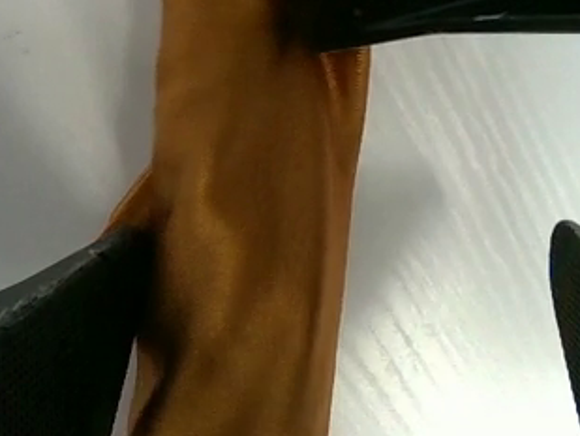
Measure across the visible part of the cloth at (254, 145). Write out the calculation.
Physical span ≈ 4.1 cm
Edge pixels: (154, 134), (358, 157)
Apparent span = √((358 - 154)² + (157 - 134)²) = 205 px
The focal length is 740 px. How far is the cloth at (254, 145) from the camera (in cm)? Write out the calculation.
Distance = focal length × physical span / apparent span = 740 × 4.1 / 205 = 14.8 cm
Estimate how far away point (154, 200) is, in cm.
14.0
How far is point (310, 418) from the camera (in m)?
0.141
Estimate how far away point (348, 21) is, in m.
0.128
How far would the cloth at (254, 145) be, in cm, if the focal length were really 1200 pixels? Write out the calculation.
Distance = focal length × physical span / apparent span = 1200 × 4.1 / 205 = 24.0 cm
